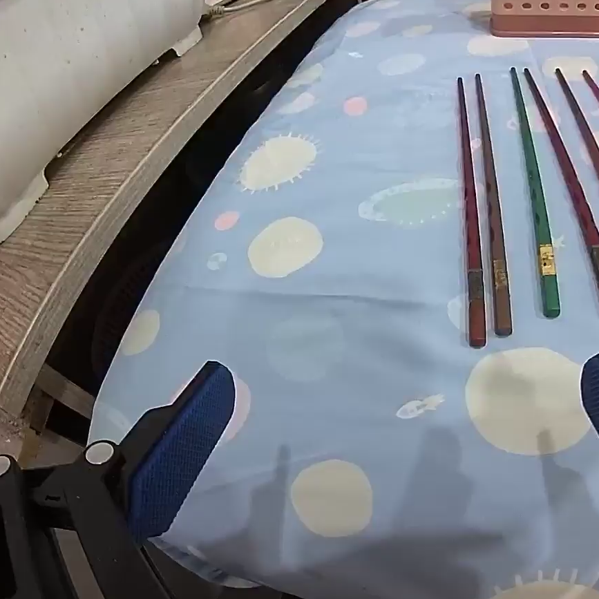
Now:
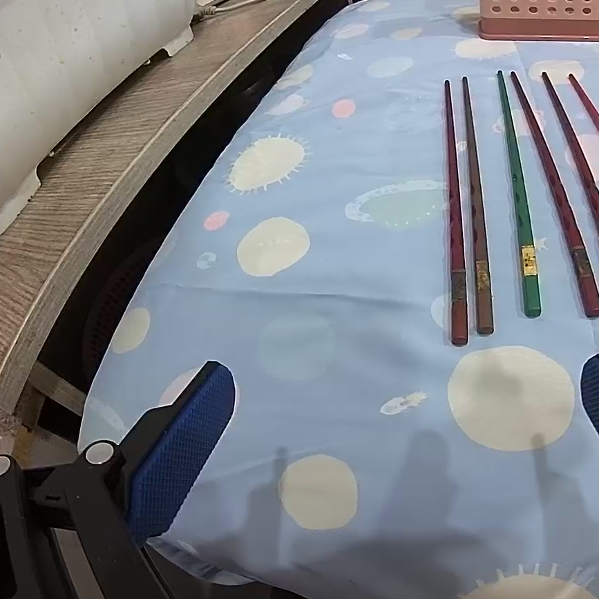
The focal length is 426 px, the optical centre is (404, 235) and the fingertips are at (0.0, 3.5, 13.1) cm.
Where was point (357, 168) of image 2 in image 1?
[370, 166]
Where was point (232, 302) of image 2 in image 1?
[243, 303]
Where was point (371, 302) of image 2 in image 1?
[384, 302]
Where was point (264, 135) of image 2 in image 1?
[275, 134]
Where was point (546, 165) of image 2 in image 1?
[562, 162]
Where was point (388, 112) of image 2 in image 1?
[400, 110]
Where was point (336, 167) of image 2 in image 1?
[348, 165]
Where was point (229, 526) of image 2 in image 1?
[231, 527]
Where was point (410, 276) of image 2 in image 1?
[425, 276]
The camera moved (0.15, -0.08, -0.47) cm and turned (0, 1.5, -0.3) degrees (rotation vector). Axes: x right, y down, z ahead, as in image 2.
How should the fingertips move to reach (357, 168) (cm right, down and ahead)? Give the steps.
Match in image 1: (370, 166)
Lens distortion: small
Without the rotation = (370, 166) rotated by (0, -1.5, 0.3) degrees = (359, 166)
Shift in x = 359 − 357 = 2 px, too small to triangulate
Depth by eye ≈ 28.7 cm
Right of the camera = (x − centre x) × depth ÷ focal length = (357 − 404) × 28.7 ÷ 426 = -3.2 cm
Down from the camera = (y − centre y) × depth ÷ focal length = (168 − 235) × 28.7 ÷ 426 = -4.5 cm
From the fingertips = (right, down, depth) − fingertips = (-3.2, -4.5, 28.7) − (0.0, 3.5, 13.1) = (-3.2, -8.0, 15.6) cm
Is that point where the fingertips would close? no
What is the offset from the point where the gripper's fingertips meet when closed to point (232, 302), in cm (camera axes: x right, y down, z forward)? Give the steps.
Match in image 1: (243, 303)
Lens distortion: too large to triangulate
Depth by eye ≈ 22.6 cm
Right of the camera ≈ -9.8 cm
Down from the camera ≈ 3.8 cm
From the fingertips = (right, down, depth) − fingertips = (-9.8, 3.8, 22.6) − (0.0, 3.5, 13.1) = (-9.8, 0.3, 9.5) cm
Is that point where the fingertips would close? no
